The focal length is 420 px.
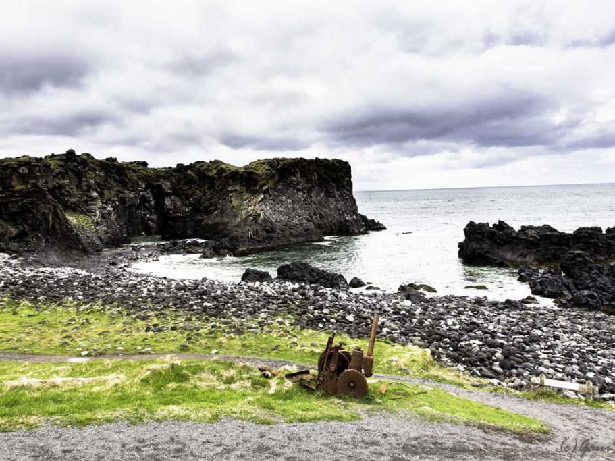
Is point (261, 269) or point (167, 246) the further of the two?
point (167, 246)

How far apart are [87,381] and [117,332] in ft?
21.9

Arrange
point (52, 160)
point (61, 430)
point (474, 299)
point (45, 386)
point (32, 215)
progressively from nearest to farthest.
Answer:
point (61, 430) < point (45, 386) < point (474, 299) < point (32, 215) < point (52, 160)

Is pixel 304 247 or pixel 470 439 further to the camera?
pixel 304 247

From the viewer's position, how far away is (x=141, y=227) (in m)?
73.8

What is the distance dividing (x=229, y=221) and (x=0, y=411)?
185ft

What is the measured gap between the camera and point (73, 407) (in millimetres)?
9894

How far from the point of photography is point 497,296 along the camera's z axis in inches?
1208

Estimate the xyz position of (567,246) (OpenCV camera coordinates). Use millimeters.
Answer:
(27765, 1659, 45168)

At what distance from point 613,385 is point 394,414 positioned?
8.74m

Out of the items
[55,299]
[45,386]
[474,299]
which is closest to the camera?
[45,386]

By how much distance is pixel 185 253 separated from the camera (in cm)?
5457

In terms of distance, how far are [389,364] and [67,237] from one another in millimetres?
43079

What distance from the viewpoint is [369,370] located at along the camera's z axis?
36.3ft

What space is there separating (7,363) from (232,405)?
9.10 meters

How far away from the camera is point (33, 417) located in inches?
365

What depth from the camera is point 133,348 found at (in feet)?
52.8

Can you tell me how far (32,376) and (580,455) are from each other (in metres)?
14.1

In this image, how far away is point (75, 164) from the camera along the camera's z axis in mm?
57147

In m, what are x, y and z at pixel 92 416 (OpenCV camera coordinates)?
(-4.79, 4.14, 9.40)

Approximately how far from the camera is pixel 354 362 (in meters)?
10.9

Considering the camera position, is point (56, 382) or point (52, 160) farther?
point (52, 160)

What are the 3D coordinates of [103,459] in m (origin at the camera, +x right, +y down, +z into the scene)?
(-3.73, 4.19, 7.73)
